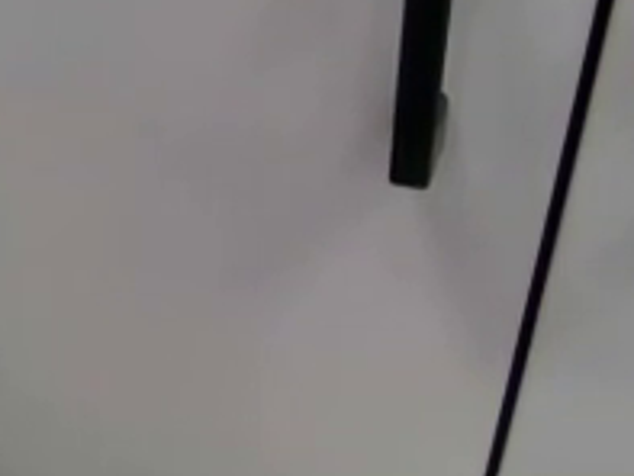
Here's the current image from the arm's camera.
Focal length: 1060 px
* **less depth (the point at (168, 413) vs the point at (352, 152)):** The point at (352, 152).
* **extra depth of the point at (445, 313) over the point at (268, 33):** 4.1cm.
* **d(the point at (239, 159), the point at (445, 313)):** 7.1cm.
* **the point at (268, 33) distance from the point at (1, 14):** 7.5cm.
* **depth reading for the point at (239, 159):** 27.9cm.
